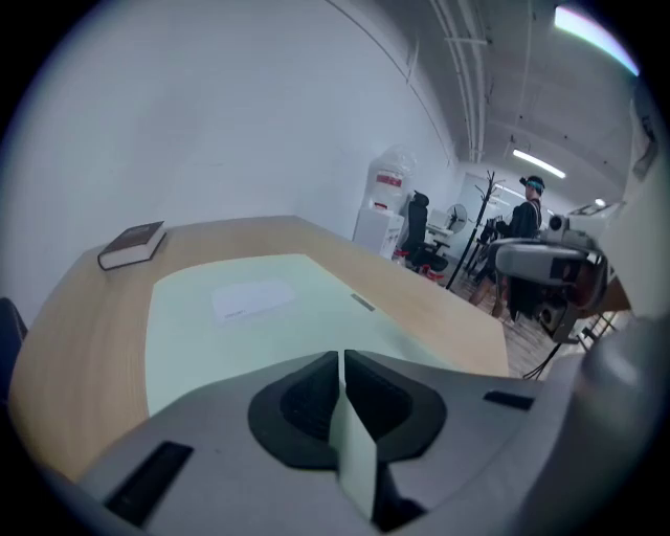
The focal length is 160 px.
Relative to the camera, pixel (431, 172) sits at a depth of 1.968 meters.
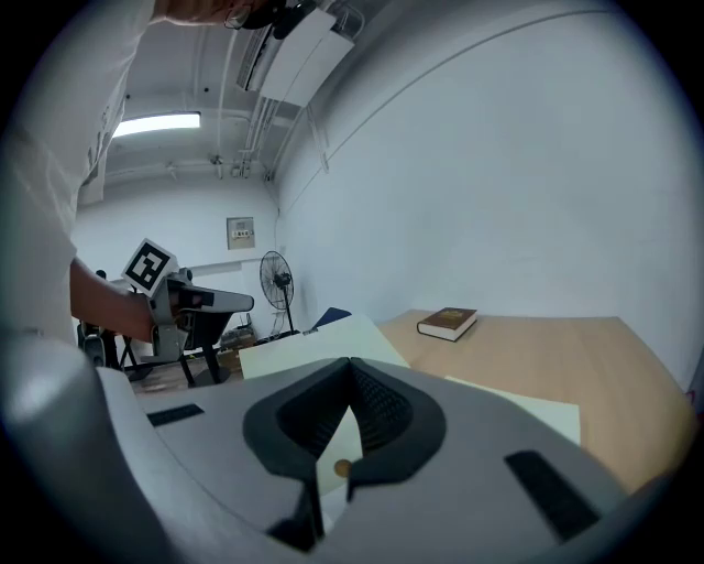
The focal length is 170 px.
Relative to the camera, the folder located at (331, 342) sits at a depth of 0.359 meters.
